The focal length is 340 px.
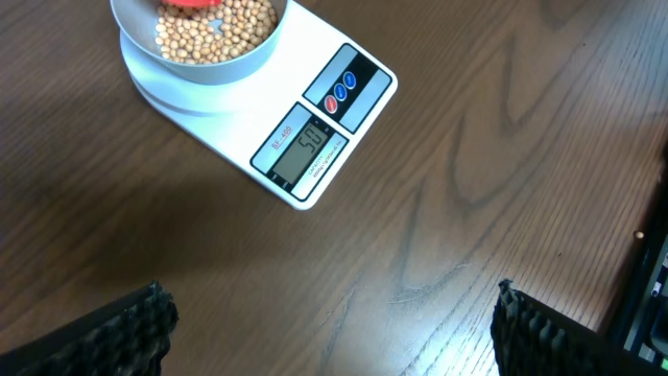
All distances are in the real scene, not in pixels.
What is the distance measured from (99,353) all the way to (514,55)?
0.401 m

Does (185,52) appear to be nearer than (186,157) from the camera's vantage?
Yes

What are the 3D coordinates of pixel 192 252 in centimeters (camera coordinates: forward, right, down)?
(26.9, -11.5, 5.0)

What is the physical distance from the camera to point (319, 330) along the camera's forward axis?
0.878 feet

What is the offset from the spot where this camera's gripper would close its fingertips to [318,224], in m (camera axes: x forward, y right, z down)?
(0.191, -0.015, -0.004)

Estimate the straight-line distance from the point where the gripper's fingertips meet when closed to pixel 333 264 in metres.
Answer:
0.187

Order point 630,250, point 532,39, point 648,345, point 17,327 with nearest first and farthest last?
1. point 17,327
2. point 648,345
3. point 630,250
4. point 532,39

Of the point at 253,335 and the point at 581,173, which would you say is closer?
the point at 253,335

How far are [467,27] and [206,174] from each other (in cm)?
29.7

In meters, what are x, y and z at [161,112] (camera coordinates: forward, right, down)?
(0.272, -0.142, -0.062)

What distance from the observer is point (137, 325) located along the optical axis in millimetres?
81

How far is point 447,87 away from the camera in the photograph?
33.0cm

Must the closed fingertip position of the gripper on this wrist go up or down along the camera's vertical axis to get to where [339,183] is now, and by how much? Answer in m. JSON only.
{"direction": "up", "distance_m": 0.039}

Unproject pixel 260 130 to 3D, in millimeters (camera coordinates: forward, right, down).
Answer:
(275, -62, -48)

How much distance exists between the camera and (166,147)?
28.5 cm

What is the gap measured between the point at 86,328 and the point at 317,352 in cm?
22.4

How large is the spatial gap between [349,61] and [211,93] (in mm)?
122

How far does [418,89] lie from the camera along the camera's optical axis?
1.070ft

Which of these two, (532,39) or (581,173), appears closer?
(581,173)

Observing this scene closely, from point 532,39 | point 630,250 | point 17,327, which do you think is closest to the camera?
point 17,327

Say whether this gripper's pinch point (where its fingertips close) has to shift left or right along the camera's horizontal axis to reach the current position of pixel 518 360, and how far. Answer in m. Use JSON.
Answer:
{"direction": "right", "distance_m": 0.047}

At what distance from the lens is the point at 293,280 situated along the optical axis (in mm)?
274

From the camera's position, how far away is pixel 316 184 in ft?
0.910

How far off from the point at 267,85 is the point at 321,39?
68mm

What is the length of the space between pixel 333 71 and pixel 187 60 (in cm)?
11.8

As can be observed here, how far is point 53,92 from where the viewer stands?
28.5cm

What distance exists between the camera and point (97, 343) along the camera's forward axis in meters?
0.068
